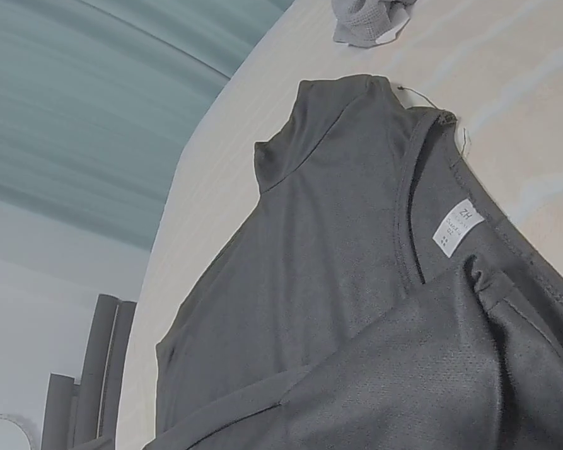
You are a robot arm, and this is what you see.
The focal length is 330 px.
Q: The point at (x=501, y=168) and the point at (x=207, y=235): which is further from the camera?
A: The point at (x=207, y=235).
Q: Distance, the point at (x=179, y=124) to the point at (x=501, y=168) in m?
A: 1.955 meters.
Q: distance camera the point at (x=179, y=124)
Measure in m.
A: 1.908 meters.
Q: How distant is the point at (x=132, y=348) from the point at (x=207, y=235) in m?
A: 0.601 meters.
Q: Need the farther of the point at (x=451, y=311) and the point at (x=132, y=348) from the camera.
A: The point at (x=132, y=348).
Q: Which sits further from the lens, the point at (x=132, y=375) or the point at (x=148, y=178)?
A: The point at (x=148, y=178).
